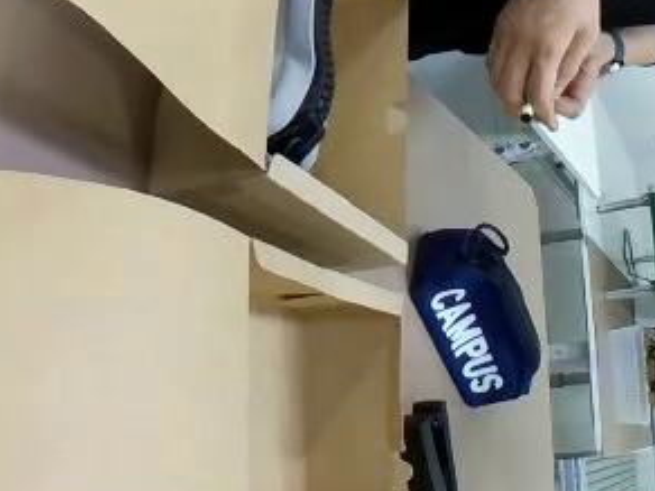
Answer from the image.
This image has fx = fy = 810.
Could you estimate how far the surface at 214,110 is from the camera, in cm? 39
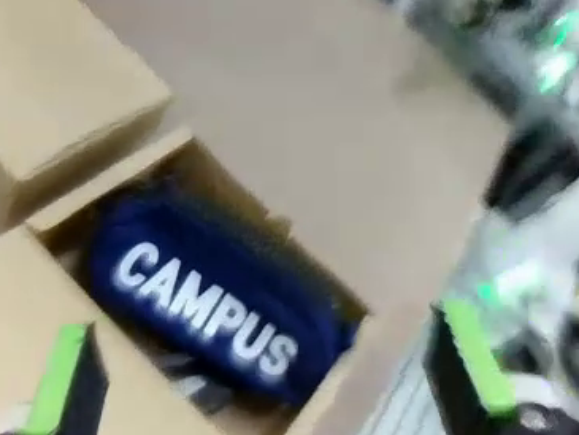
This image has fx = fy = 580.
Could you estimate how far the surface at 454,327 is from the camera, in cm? 12
